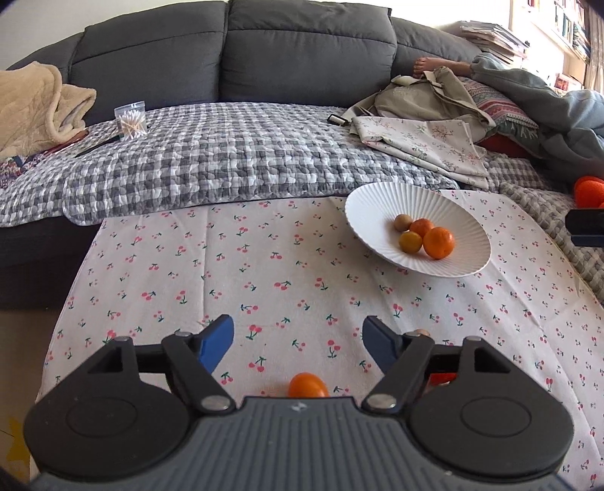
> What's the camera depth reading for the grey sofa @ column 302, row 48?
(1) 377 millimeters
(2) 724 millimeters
(2) 724 millimeters
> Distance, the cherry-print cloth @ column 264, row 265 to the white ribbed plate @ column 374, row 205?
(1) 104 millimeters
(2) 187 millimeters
(2) 187 millimeters
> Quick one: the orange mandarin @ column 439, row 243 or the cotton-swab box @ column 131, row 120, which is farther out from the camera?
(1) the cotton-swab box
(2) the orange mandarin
(1) the cotton-swab box
